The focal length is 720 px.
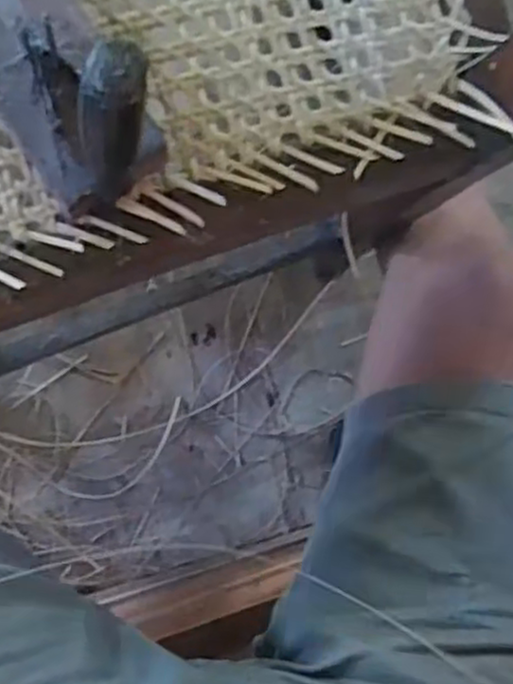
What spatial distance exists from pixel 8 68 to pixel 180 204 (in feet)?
0.309

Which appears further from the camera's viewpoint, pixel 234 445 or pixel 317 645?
pixel 234 445

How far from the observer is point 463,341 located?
1.620 feet

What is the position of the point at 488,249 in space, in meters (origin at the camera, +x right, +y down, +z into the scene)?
(0.166, -0.063, 0.541)

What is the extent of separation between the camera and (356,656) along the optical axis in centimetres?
41.0

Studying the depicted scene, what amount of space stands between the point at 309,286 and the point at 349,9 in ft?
1.419

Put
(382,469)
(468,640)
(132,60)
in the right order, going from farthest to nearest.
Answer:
1. (382,469)
2. (468,640)
3. (132,60)

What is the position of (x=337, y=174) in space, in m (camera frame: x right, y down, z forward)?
(0.041, -0.082, 0.387)

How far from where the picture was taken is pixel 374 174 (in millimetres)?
395

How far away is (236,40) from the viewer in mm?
388

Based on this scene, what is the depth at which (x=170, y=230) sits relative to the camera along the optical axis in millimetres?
373

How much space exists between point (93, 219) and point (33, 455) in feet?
1.514

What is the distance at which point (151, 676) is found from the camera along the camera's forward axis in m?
0.422

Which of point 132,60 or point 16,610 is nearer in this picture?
point 132,60

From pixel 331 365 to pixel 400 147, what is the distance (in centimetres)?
44.2

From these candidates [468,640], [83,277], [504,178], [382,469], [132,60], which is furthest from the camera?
[504,178]

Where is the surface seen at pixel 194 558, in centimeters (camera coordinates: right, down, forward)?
(-7.0, 24.4, 78.3)

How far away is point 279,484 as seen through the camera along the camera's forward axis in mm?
798

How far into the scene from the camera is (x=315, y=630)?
42.9cm

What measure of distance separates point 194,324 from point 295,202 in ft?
1.405

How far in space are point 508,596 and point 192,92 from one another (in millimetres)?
331

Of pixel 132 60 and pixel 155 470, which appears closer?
pixel 132 60

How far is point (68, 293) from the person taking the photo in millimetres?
366
